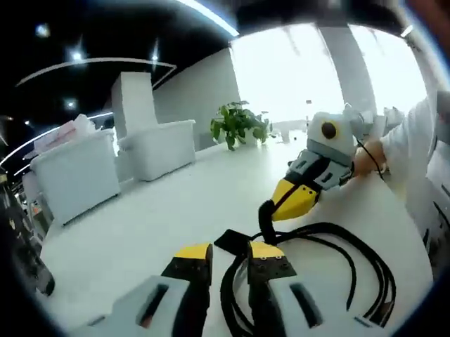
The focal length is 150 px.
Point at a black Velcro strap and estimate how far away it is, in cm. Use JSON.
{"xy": [236, 241], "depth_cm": 18.2}
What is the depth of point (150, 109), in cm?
244.3
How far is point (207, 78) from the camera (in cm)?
253.3
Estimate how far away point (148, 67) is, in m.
2.312
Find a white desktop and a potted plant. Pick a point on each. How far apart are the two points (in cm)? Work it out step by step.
White desktop: at (140, 225), depth ≈ 26.0 cm
Potted plant: at (239, 123), depth ≈ 86.6 cm
Offset in the image plane ≈ 47.5 cm
Depth offset = 86.6 − 26.0 = 60.6 cm
Distance = √(offset in the image plane² + depth offset²) = √(47.5² + 60.6²) = 77.0 cm
